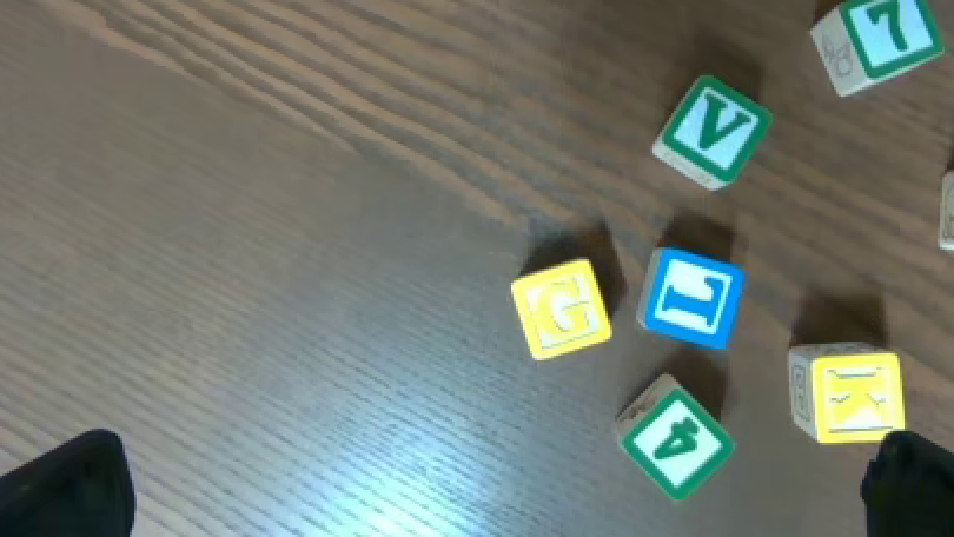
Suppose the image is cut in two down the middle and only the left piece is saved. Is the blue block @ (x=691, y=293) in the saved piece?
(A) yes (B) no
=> B
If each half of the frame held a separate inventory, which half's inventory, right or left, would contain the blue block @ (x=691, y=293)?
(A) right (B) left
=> A
